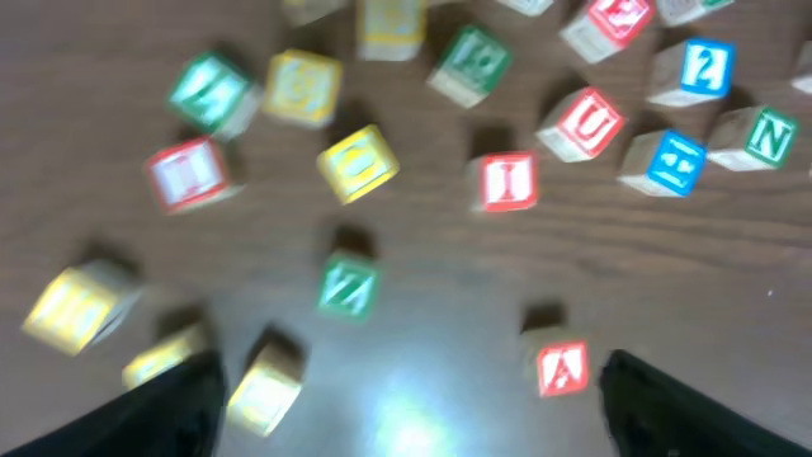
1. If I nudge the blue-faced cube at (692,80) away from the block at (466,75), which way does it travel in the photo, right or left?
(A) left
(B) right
(B)
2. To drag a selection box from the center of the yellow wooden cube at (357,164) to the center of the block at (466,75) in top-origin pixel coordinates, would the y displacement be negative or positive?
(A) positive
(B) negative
(B)
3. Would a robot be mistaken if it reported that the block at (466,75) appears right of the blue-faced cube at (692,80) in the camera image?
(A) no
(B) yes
(B)
